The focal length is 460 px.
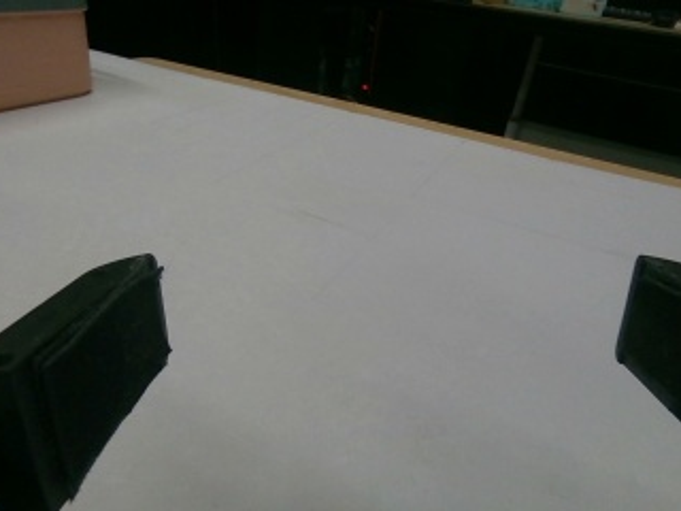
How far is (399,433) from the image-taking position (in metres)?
0.15

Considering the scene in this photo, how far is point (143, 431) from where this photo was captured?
0.490 feet

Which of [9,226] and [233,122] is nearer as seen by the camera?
[9,226]

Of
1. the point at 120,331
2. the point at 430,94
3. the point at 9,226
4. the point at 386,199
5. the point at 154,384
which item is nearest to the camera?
the point at 120,331

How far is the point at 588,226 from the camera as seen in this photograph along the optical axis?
11.75 inches

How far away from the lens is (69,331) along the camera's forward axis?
0.06 m

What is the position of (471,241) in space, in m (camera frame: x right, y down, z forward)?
(0.077, -0.008, 0.269)

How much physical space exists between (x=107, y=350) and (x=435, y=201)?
0.27m

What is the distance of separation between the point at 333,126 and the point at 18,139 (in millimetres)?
248

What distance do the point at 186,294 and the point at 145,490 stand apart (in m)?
0.09

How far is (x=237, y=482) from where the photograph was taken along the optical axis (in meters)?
0.14

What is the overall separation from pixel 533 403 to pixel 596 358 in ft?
0.15

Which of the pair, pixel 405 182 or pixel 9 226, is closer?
pixel 9 226

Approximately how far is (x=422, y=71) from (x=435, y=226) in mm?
1707

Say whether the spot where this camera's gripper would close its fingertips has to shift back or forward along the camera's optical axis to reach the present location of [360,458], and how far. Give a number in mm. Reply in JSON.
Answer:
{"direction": "forward", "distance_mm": 34}

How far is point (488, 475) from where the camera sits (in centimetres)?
14.5

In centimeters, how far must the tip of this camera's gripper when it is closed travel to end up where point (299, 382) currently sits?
7.6

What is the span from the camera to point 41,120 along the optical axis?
1.247 feet

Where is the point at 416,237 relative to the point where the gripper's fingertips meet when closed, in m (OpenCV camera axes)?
(0.032, -0.017, 0.155)

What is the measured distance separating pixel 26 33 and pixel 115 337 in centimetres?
42.6

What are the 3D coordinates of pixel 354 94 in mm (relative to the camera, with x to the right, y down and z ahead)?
(62, -696, 1999)

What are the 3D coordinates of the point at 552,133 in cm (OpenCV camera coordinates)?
(69.1, -39.9, 148.4)

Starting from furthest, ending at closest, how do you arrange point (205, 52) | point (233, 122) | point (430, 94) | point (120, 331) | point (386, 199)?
1. point (430, 94)
2. point (205, 52)
3. point (233, 122)
4. point (386, 199)
5. point (120, 331)

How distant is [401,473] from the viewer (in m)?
0.14

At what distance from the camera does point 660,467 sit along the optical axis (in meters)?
0.15

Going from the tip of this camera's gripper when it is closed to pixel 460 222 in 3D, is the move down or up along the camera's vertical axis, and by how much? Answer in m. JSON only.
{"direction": "up", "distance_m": 0.027}

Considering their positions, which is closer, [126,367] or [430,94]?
[126,367]
